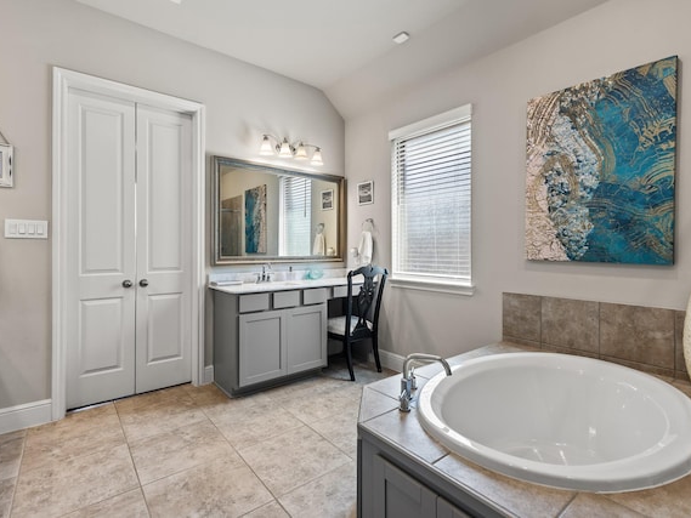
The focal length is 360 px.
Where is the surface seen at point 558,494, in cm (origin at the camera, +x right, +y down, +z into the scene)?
(56, 63, 99)

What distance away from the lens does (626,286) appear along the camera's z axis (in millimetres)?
2052

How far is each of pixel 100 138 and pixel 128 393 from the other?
6.12 ft

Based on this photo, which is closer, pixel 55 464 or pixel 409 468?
pixel 409 468

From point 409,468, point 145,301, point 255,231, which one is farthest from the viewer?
point 255,231

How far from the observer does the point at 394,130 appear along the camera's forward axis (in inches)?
130

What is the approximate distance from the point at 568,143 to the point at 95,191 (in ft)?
10.2

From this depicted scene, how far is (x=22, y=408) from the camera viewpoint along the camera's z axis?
2.16 meters

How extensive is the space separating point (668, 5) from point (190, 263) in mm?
3326

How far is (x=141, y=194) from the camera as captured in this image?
269 centimetres

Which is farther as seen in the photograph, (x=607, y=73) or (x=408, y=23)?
(x=408, y=23)

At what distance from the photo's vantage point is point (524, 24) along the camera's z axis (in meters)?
2.34

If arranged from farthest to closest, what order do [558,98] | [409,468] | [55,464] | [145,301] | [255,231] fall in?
[255,231], [145,301], [558,98], [55,464], [409,468]

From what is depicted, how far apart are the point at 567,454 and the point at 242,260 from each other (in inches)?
100

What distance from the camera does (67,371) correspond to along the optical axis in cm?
239

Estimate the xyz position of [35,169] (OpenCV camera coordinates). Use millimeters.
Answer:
(-1930, -560, 2192)

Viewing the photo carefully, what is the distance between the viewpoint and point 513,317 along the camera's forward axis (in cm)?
249

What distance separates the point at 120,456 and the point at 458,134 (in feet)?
10.0

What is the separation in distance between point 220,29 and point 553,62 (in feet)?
7.52

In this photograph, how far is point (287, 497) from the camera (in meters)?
1.62

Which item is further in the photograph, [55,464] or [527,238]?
[527,238]

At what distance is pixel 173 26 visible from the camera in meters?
2.60

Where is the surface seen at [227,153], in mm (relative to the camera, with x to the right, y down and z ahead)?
(-997, -891, 3026)
